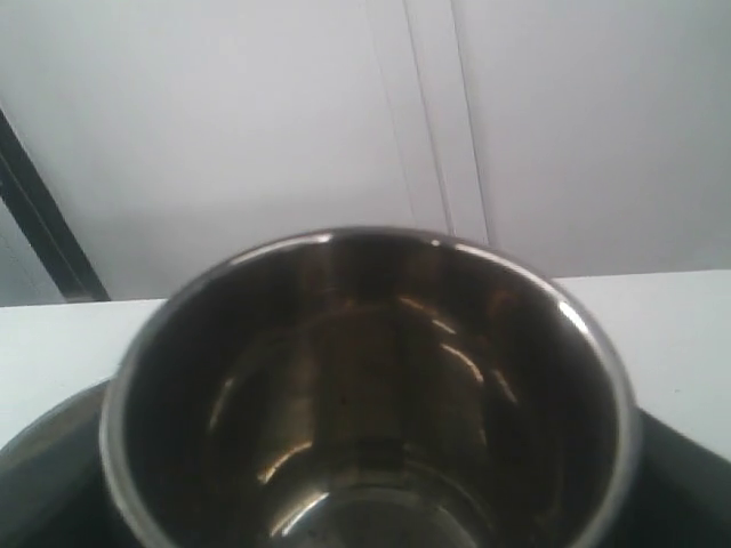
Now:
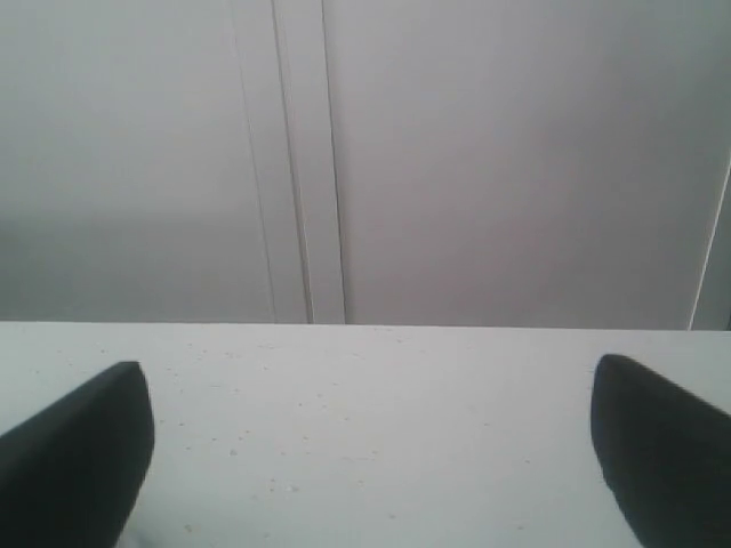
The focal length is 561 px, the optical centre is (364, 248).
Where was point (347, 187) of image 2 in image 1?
[485, 148]
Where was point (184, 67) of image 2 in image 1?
[325, 63]
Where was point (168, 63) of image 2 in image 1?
[312, 61]
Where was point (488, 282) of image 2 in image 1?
[641, 223]
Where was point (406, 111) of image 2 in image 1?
[537, 65]
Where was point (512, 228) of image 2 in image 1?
[663, 165]
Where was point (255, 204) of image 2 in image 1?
[400, 176]
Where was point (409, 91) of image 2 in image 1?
[538, 45]
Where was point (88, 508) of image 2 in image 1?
on the gripper
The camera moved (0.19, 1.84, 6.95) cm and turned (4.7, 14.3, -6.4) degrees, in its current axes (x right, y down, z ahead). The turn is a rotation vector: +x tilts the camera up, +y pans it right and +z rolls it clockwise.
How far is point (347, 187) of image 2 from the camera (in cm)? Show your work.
Match in image 1: (485, 148)
Lens distortion: small
Without the rotation = (485, 148) rotated by (-4.7, -14.3, 6.4) degrees = (350, 203)
Shift in y = 203 - 187 = 16 px
Pixels from centre = 203 - 248 = -45 px
Depth = (focal length · move down - pixels from centre · move ahead) / shift = (561 · 1.84 - (-45) · 6.95) / 16 = (1032.24 - (-312.75)) / 16 = 1344.99 / 16 = 84.1 cm
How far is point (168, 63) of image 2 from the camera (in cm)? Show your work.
Match in image 1: (312, 61)
Lens distortion: small
Without the rotation = (312, 61) rotated by (-4.7, -14.3, 6.4) degrees = (188, 90)
Shift in y = 90 - 63 = 27 px
Pixels from centre = 90 - 248 = -158 px
Depth = (focal length · move down - pixels from centre · move ahead) / shift = (561 · 1.84 - (-158) · 6.95) / 27 = (1032.24 - (-1098.1)) / 27 = 2130.34 / 27 = 78.9 cm
